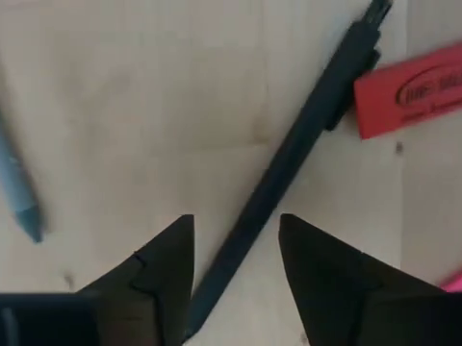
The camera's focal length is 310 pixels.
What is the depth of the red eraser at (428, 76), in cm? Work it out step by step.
Physical size ≈ 2.1 cm
Opposite edges: (422, 55), (441, 115)
Apparent size = sqrt((441 - 422)^2 + (115 - 55)^2) = 63 px
Depth = focal length * physical size / apparent size = 310 * 2.1 / 63 = 10.3 cm
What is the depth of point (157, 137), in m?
0.114
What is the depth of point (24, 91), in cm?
11.2
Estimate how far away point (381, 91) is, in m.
0.101
